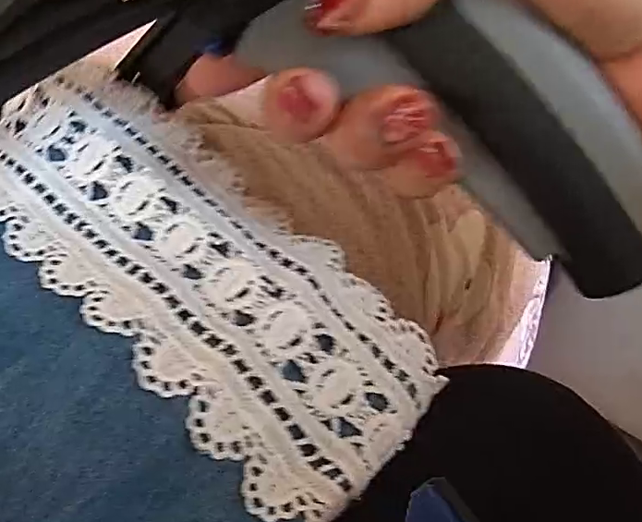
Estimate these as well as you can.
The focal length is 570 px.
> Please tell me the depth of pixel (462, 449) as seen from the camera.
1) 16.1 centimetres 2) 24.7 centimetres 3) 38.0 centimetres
1) 16.1 centimetres
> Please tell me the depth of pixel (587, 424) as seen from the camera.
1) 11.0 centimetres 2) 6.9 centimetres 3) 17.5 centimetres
3) 17.5 centimetres
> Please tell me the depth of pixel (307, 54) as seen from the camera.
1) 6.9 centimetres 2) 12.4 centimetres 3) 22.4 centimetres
2) 12.4 centimetres
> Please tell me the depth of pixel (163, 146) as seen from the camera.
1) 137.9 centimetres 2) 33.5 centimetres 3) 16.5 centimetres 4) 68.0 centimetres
3) 16.5 centimetres
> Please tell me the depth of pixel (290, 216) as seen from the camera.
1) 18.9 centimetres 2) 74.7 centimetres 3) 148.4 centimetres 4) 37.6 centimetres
1) 18.9 centimetres
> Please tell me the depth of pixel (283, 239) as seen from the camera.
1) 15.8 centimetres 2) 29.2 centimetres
1) 15.8 centimetres
